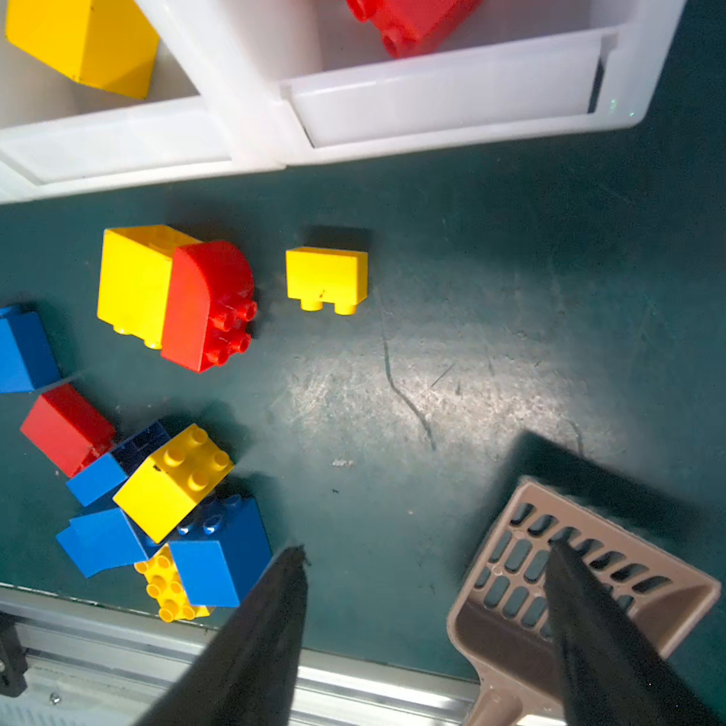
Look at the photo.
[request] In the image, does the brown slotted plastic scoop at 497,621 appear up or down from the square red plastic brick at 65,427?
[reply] down
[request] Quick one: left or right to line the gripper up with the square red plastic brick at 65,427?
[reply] left
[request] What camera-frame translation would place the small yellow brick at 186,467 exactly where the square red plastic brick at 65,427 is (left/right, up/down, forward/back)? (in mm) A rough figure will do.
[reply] left by 77; up by 14; forward by 19
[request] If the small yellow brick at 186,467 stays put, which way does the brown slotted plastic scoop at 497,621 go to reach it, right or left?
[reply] left
